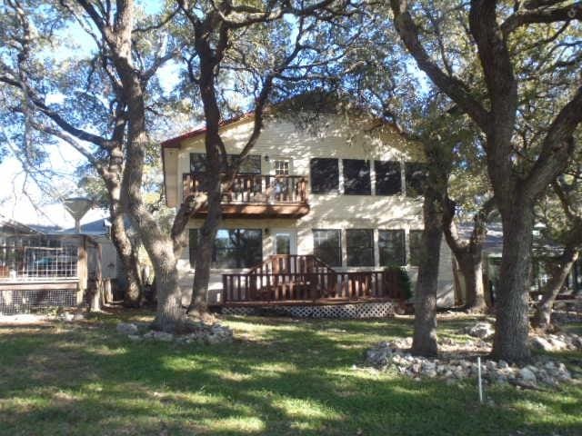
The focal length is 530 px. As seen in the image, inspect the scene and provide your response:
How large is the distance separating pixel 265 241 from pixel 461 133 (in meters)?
10.5

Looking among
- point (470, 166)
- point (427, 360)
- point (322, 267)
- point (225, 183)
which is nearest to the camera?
point (427, 360)

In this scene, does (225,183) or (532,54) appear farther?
(225,183)

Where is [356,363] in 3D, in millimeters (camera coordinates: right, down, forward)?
(1048, 2319, 8492)

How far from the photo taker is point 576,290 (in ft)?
66.8

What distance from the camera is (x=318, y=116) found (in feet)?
48.7

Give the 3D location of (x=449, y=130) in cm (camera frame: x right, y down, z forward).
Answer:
(273, -151, 918)

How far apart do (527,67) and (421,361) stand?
693cm

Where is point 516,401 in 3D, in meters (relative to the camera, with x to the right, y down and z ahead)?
(2.71, 2.22, 6.44)

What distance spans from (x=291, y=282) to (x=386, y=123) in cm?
570

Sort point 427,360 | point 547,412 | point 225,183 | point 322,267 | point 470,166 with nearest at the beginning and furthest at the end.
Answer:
point 547,412 → point 427,360 → point 470,166 → point 225,183 → point 322,267

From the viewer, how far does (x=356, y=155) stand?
20.0 metres

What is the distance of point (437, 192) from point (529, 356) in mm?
2838

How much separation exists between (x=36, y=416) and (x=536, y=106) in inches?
457

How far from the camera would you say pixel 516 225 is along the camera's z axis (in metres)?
7.74

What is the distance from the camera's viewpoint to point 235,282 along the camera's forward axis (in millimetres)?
17562

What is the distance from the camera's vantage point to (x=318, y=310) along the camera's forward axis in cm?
1667

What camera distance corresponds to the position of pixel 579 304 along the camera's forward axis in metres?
17.5

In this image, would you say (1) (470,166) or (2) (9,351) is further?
(1) (470,166)

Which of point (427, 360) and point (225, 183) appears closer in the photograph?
point (427, 360)

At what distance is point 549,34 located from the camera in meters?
11.6

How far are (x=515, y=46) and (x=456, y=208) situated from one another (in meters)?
5.67

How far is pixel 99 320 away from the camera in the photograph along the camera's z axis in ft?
42.3
